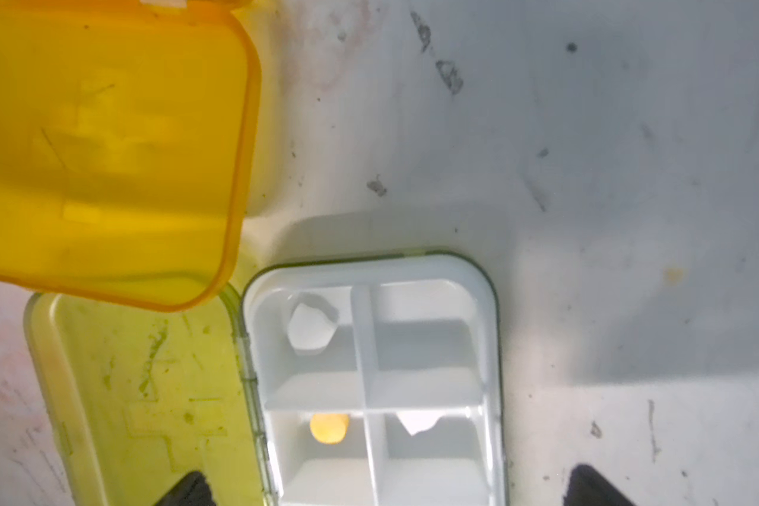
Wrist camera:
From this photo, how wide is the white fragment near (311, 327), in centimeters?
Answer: about 1.4 cm
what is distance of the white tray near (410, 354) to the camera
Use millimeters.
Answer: about 122 mm
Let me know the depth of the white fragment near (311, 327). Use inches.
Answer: about 4.9 in
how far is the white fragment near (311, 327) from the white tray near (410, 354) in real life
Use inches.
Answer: about 1.2 in
